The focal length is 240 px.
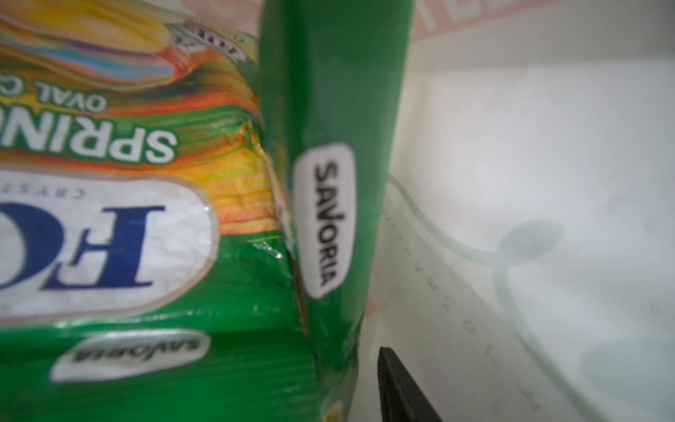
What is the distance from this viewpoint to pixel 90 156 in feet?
0.23

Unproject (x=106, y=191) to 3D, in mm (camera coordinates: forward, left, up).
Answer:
(73, 67, 10)

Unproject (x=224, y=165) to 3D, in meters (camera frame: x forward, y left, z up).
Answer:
(0.070, 0.030, 0.017)

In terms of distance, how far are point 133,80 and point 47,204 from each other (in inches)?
1.61

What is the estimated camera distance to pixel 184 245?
0.226ft

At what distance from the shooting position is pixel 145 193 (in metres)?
0.08

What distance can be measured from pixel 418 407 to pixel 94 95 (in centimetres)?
12.2

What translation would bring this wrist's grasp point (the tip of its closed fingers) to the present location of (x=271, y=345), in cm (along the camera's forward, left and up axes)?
(-1.6, 1.7, 1.4)

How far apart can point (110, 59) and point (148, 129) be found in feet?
0.09

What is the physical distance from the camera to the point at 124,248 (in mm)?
63

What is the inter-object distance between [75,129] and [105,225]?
2.6cm

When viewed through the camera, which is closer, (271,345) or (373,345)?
(271,345)

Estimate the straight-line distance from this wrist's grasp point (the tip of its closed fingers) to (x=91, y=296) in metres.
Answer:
0.08

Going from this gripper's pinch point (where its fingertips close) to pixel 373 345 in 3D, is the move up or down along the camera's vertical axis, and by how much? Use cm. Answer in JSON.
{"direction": "down", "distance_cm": 3.2}

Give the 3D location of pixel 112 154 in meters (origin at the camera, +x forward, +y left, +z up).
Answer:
(0.071, 0.064, 0.020)

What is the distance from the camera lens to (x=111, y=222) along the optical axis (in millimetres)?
68

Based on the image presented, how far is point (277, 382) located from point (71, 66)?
10.8 cm

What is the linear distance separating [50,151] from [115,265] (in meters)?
0.03

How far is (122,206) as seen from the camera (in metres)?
0.07

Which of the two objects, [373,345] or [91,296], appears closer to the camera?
[91,296]

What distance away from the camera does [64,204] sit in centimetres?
6.2

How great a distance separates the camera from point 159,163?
2.63 inches

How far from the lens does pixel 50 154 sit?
6.2 centimetres
